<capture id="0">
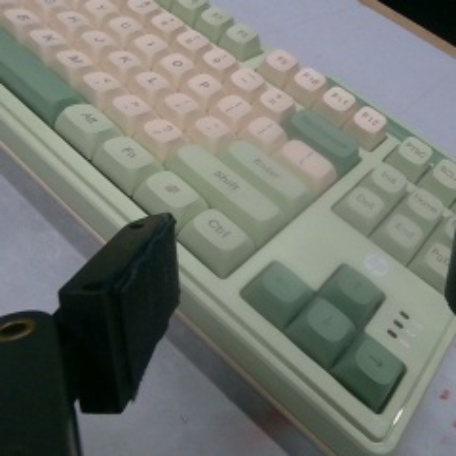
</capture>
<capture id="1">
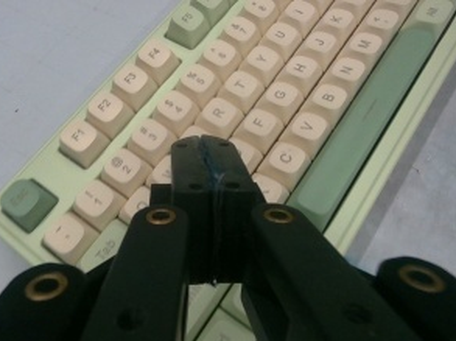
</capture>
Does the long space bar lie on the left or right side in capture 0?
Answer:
Left
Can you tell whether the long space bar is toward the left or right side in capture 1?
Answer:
Right
